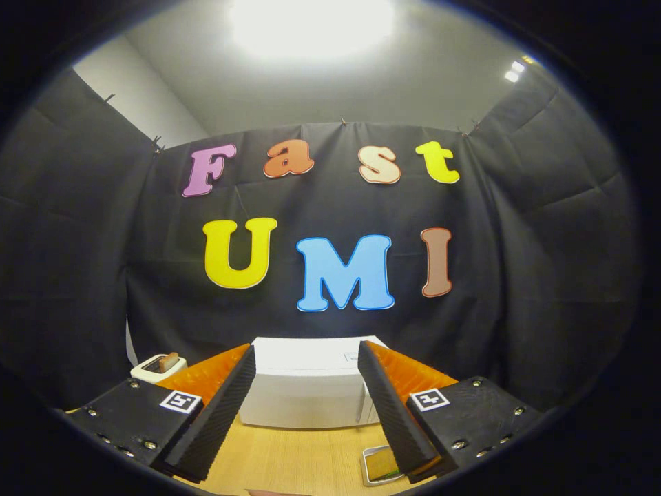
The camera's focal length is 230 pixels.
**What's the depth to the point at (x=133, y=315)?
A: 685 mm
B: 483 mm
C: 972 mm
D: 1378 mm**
A: 685 mm

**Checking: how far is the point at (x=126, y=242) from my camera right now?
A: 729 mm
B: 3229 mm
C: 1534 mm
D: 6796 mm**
A: 729 mm

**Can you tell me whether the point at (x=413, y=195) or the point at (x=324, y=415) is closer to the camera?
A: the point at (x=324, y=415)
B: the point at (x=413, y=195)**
A: the point at (x=324, y=415)

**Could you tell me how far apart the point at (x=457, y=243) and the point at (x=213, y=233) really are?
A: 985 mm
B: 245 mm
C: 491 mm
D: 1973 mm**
A: 985 mm

